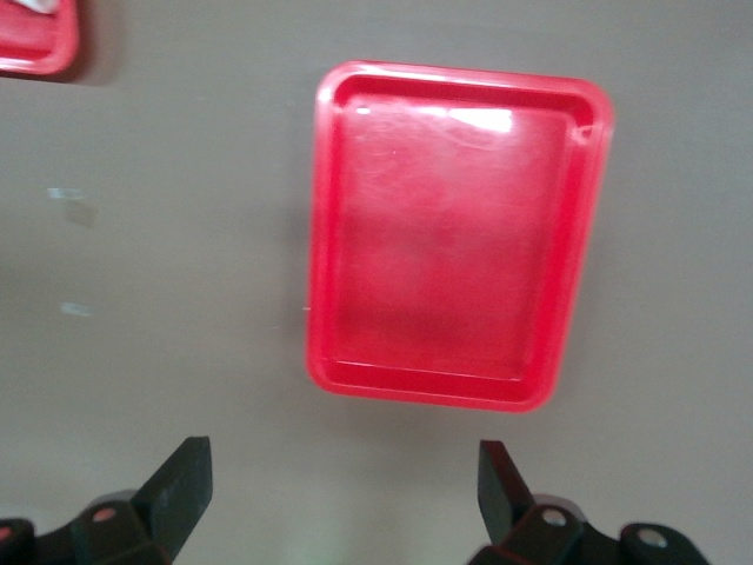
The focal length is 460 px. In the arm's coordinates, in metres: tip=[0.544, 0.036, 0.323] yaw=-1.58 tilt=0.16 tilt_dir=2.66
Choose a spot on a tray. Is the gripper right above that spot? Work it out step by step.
Tray: pixel (459, 175)
Where the gripper would land: (388, 262)
Gap right in the picture ≈ 0.070 m
Gap up in the picture ≈ 0.088 m
Picture right, in the arm's axes = (cos(yaw), sin(yaw)) = (cos(-1.58), sin(-1.58)) = (-0.009, -1.000)
Picture up, in the arm's axes = (-sin(yaw), cos(yaw)) = (1.000, -0.009)
Move = gap right × picture right + gap up × picture up = 0.070 × (-0.009, -1.000) + 0.088 × (1.000, -0.009) = (0.087, -0.071) m
Goal = tip + move = (0.544, 0.036) + (0.087, -0.071) = (0.631, -0.035) m
Distance to move = √(0.087² + (-0.071)²) = 0.112 m
Lined up (within 0.02 m)? 0.112 ≥ 0.02, so no
